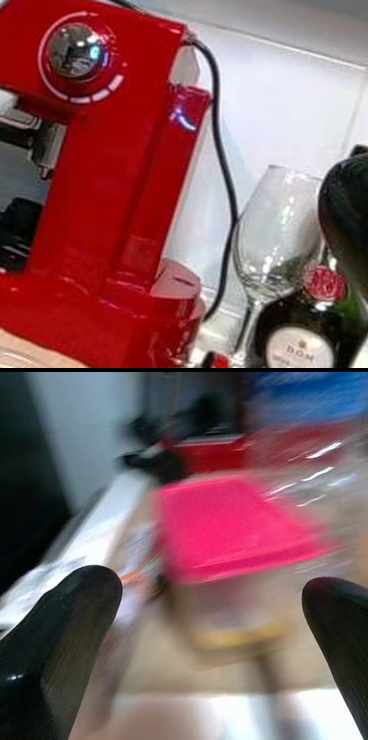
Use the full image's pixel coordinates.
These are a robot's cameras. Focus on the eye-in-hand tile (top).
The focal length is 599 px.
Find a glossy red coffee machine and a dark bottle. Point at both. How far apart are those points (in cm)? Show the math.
Glossy red coffee machine: pixel (107, 184), depth ≈ 47.9 cm
Dark bottle: pixel (307, 342), depth ≈ 52.2 cm
Gap across the image ≈ 22.6 cm
Depth gap = 52.2 − 47.9 = 4.3 cm
Straight-line distance = √(gap across the image² + depth gap²) = √(22.6² + 4.3²) = 23.0 cm
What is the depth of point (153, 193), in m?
0.499
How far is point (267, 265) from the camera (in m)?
0.539
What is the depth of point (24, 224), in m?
0.618
